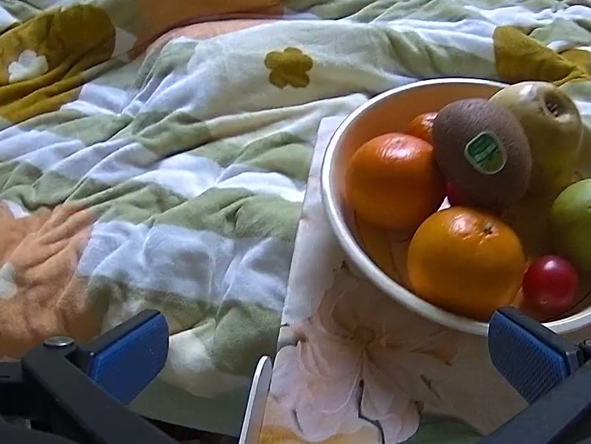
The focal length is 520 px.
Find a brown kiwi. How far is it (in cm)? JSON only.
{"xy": [481, 149], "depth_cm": 24.6}
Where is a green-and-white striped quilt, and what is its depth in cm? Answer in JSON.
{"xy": [91, 146], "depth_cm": 63.3}
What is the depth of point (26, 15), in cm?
75.9
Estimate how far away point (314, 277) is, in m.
0.28
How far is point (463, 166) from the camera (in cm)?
25.0
